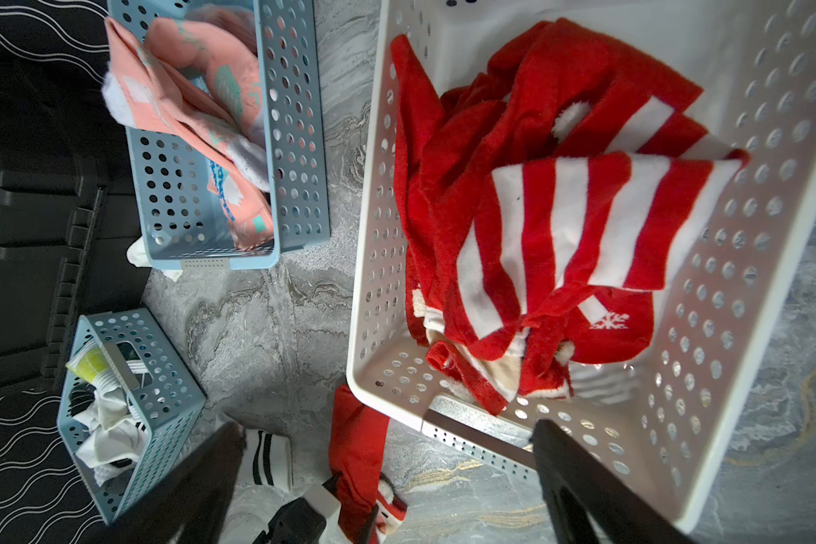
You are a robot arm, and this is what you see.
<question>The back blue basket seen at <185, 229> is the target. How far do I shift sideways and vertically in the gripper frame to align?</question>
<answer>25.8 cm to the left, 4.2 cm down</answer>
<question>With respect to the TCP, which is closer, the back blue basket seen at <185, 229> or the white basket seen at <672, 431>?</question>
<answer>The white basket</answer>
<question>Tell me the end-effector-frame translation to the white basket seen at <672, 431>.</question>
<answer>16.2 cm to the right, 7.1 cm down, 5.7 cm forward</answer>
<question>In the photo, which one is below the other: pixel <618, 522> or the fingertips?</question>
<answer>Pixel <618, 522></answer>
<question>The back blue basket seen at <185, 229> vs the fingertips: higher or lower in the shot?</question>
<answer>Higher</answer>
